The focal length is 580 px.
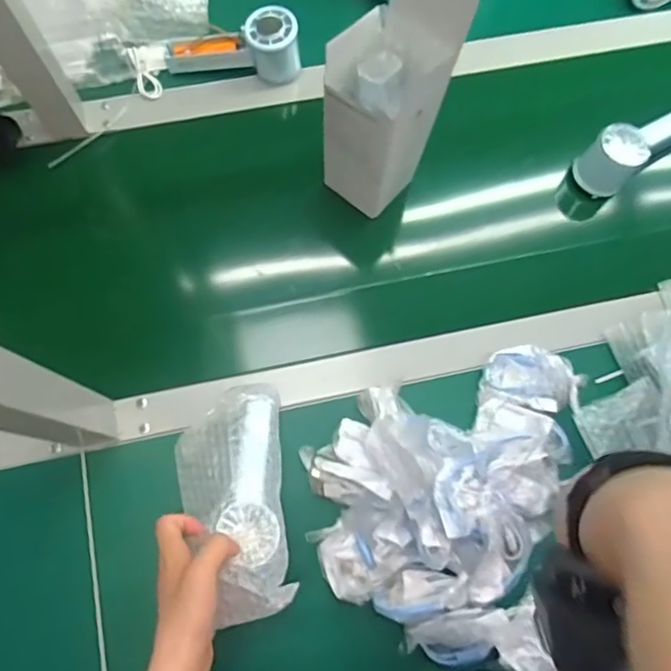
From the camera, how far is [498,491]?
53.5 cm

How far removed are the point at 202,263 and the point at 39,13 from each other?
1.495 ft

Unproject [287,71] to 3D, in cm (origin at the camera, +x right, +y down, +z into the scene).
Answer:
(-5.5, -30.3, 66.2)

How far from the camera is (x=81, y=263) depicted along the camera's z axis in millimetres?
914

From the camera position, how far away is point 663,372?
54.5 cm

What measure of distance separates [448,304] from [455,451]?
94.3 cm

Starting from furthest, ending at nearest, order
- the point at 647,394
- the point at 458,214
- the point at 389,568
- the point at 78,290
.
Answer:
the point at 78,290
the point at 458,214
the point at 647,394
the point at 389,568

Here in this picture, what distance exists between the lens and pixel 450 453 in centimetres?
54.9

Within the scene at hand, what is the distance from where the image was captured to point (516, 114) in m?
1.155

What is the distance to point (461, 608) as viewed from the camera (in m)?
0.525

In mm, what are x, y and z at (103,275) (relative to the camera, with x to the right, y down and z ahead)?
(-378, -98, 944)

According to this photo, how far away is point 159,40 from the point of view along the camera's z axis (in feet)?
2.179

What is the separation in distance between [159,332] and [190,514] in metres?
0.588

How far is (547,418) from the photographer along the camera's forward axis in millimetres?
553

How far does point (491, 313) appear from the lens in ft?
4.477

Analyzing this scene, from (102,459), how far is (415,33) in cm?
47.6

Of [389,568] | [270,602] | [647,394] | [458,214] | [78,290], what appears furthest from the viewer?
[78,290]

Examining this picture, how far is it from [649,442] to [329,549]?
31.2 centimetres

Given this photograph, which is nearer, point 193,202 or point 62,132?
point 62,132

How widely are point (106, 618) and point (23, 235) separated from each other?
58.6 centimetres

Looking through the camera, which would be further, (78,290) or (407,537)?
(78,290)

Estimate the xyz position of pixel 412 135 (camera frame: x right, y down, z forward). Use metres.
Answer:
(0.070, -0.181, 0.524)

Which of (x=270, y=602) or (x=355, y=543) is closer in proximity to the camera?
(x=270, y=602)
